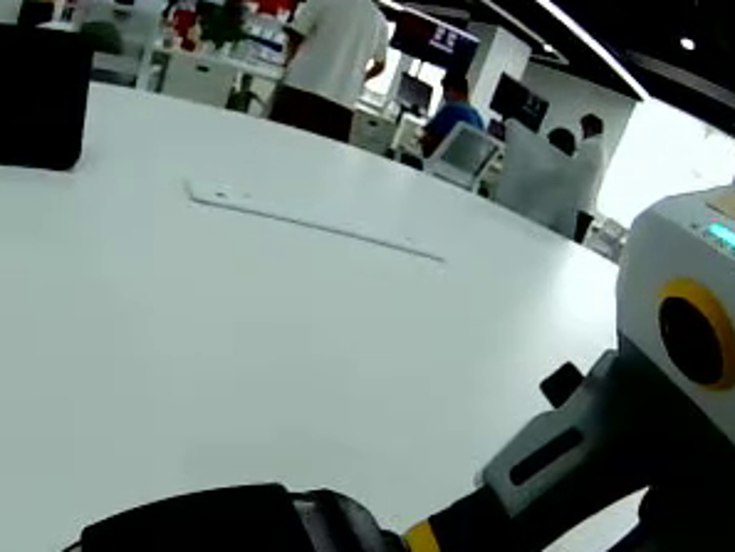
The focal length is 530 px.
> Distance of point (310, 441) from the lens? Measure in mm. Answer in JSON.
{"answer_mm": 227}
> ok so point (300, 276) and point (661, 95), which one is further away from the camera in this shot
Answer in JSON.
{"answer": "point (661, 95)"}
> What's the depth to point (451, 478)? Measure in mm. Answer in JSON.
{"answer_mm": 248}
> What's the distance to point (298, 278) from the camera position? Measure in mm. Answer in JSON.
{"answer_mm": 375}
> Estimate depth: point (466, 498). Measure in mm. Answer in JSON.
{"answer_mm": 164}
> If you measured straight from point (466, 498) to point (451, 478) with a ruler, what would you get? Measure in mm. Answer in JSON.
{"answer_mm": 88}
